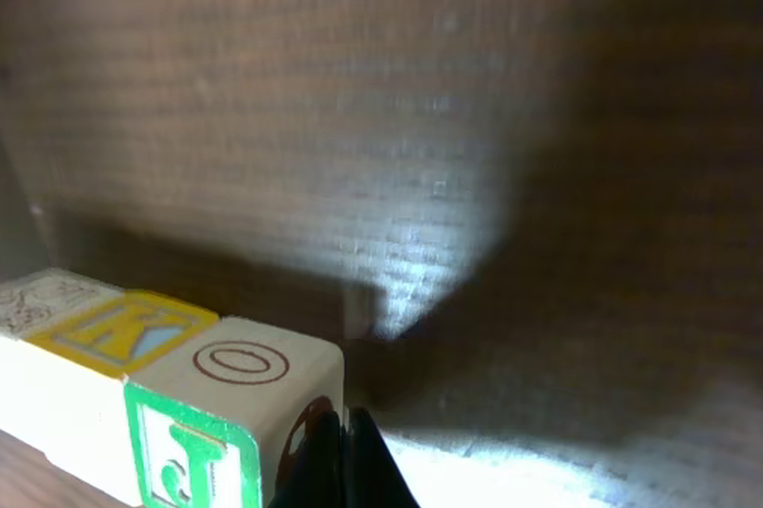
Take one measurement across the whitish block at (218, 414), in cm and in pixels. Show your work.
Physical span ≈ 4.2 cm
Endpoints: (148, 507), (284, 330)
Apparent span = √((284 − 148)² + (507 − 330)²) = 223 px
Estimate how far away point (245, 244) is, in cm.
10.0
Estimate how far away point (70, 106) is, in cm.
11.2
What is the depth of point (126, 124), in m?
0.11
